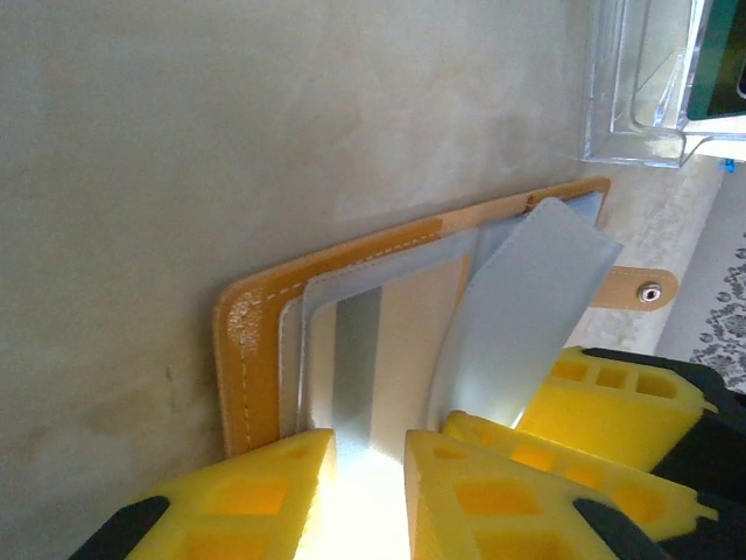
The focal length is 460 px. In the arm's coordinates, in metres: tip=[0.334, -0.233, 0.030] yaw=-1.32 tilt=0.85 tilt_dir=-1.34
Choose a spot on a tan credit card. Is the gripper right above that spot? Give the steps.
Tan credit card: pixel (402, 338)
Going straight down, the gripper lands at: (344, 434)
Offset right in the image ~ 0.019 m
Offset up in the image ~ 0.015 m
Image right, in the arm's axes = (cos(yaw), sin(yaw)) = (cos(-1.32), sin(-1.32)) = (0.248, -0.969)
Image up, in the arm's axes = (-sin(yaw), cos(yaw)) = (0.969, 0.248)
Move = offset right * image right + offset up * image up = 0.019 * (0.248, -0.969) + 0.015 * (0.969, 0.248) = (0.019, -0.015) m
Goal = tip + move = (0.334, -0.233) + (0.019, -0.015) = (0.353, -0.248) m
Distance to move = sqrt(0.019**2 + (-0.015)**2) = 0.024 m
Lined up (within 0.02 m)? 0.024 >= 0.02, so no
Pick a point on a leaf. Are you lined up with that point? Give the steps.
Leaf: pixel (525, 303)
Going straight down, the gripper lands at: (344, 434)
Offset right in the image ~ 0.067 m
Offset up in the image ~ 0.007 m
Image right, in the arm's axes = (cos(yaw), sin(yaw)) = (cos(-1.32), sin(-1.32)) = (0.248, -0.969)
Image up, in the arm's axes = (-sin(yaw), cos(yaw)) = (0.969, 0.248)
Move = offset right * image right + offset up * image up = 0.067 * (0.248, -0.969) + 0.007 * (0.969, 0.248) = (0.023, -0.063) m
Goal = tip + move = (0.334, -0.233) + (0.023, -0.063) = (0.357, -0.296) m
Distance to move = sqrt(0.023**2 + (-0.063)**2) = 0.067 m
Lined up (within 0.02 m)? 0.067 >= 0.02, so no
